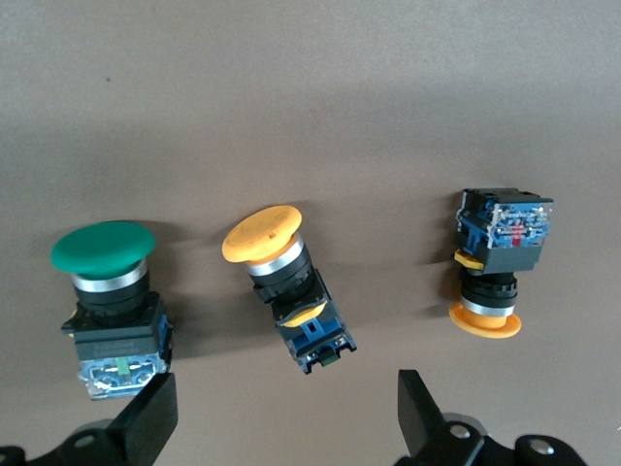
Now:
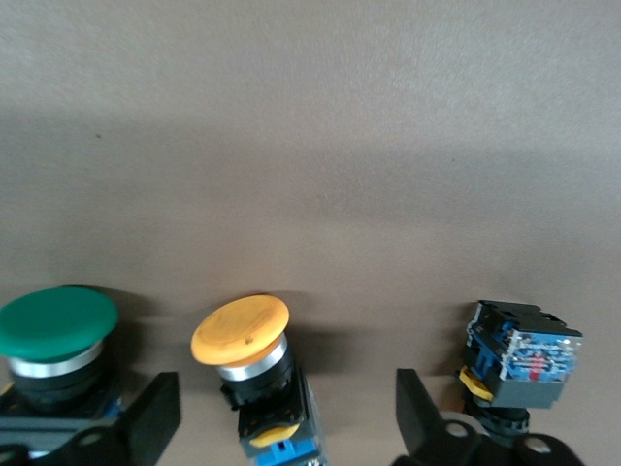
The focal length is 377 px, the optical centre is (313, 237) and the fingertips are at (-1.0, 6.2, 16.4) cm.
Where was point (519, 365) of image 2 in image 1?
[502, 234]
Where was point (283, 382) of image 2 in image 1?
[305, 273]
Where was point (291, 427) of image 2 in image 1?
[318, 307]
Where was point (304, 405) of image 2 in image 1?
[325, 291]
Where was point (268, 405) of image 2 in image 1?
[295, 294]
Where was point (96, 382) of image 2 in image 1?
[147, 298]
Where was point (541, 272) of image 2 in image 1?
[514, 156]
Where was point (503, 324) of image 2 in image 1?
[485, 203]
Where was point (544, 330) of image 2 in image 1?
[521, 201]
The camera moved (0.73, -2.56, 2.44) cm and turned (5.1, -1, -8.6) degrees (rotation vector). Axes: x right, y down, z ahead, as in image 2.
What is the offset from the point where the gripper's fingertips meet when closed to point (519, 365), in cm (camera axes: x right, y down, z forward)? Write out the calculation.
In image 1: (502, 234)
Lens distortion: small
Without the rotation = (502, 234) rotated by (-5.1, 1, 8.6) degrees = (507, 297)
Disparity in y = 297 - 365 = -68 px
Pixels from centre = 297 - 237 = 60 px
Depth = (focal length × move down - pixels from centre × move ahead) / disparity = (377 × (-2.56) - 60 × 2.44) / (-68) = (-965.12 - 146.4) / (-68) = -1111.52 / (-68) = 16.3 cm
Right of the camera = (x - centre x) × depth / focal length = (519 - 313) × 16.3 / 377 = 8.9 cm
Down from the camera = (y - centre y) × depth / focal length = (365 - 237) × 16.3 / 377 = 5.5 cm
From the fingertips = (right, down, depth) - fingertips = (8.9, 5.5, 16.3) - (-1.0, 6.2, 16.4) = (9.9, -0.7, -0.1) cm
Between the fingers? no
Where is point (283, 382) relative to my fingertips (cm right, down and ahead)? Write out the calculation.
In image 1: (305, 273)
Lens distortion: small
Without the rotation = (305, 273) rotated by (-5.1, 1, 8.6) degrees = (304, 306)
Disparity in y = 306 - 382 = -76 px
Pixels from centre = 306 - 237 = 69 px
Depth = (focal length × move down - pixels from centre × move ahead) / disparity = (377 × (-2.56) - 69 × 2.44) / (-76) = (-965.12 - 168.36) / (-76) = -1133.48 / (-76) = 14.9 cm
Right of the camera = (x - centre x) × depth / focal length = (283 - 313) × 14.9 / 377 = -1.2 cm
Down from the camera = (y - centre y) × depth / focal length = (382 - 237) × 14.9 / 377 = 5.7 cm
From the fingertips = (right, down, depth) - fingertips = (-1.2, 5.7, 14.9) - (-1.0, 6.2, 16.4) = (-0.2, -0.5, -1.5) cm
Between the fingers? yes
